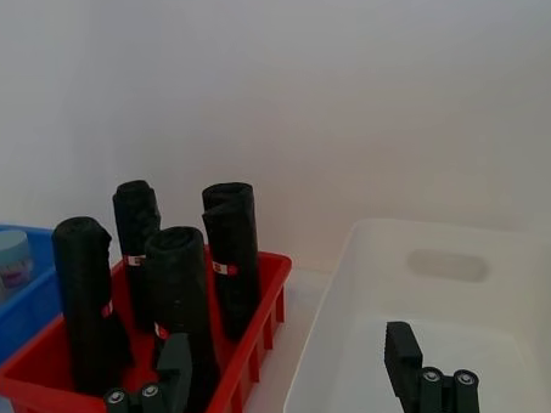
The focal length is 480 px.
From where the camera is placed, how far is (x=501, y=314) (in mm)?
477

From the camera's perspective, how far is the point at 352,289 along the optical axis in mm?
483

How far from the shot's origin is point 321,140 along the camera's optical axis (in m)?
0.547

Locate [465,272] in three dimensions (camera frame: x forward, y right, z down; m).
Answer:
(0.476, 0.189, 0.066)

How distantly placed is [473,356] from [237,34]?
41.1cm

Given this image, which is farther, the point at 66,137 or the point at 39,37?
the point at 66,137

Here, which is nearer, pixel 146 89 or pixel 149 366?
pixel 149 366

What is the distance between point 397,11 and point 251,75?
170 millimetres

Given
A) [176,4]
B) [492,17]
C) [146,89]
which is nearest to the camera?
[492,17]

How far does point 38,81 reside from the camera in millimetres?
620

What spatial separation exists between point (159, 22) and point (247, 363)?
385 millimetres

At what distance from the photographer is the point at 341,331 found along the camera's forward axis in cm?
44.8

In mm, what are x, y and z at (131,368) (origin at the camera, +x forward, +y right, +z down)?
(449, -134, 151)

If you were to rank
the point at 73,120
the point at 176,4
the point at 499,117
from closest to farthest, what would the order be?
the point at 499,117 < the point at 176,4 < the point at 73,120

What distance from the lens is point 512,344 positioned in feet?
1.526

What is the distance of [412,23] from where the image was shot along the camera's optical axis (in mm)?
470

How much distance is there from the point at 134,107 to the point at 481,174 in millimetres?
416

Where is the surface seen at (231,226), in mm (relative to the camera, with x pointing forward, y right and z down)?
(430, -39, 18)

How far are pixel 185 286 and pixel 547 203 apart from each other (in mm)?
391

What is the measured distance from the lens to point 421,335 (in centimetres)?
48.8

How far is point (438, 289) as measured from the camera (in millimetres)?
492

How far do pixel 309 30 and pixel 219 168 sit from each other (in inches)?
7.82

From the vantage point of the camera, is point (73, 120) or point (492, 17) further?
point (73, 120)
